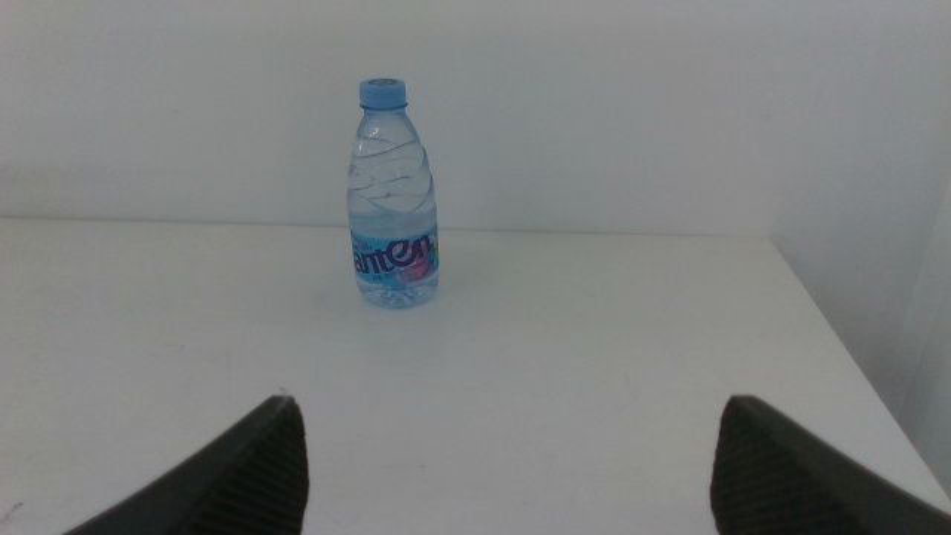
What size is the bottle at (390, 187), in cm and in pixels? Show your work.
Actual span ≈ 16.9 cm
Opposite edges: (384, 78), (398, 308)
Span in the image = √((398 − 384)² + (308 − 78)²) = 230 px
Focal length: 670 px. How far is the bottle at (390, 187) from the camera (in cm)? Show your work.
Distance = focal length × actual span ÷ span in the image = 670 × 16.9 ÷ 230 = 49.2 cm
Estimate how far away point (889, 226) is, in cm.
61.5
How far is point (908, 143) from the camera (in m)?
0.579
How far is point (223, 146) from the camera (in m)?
0.634
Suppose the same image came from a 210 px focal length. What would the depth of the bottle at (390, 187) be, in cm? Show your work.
Distance = focal length × actual span ÷ span in the image = 210 × 16.9 ÷ 230 = 15.4 cm
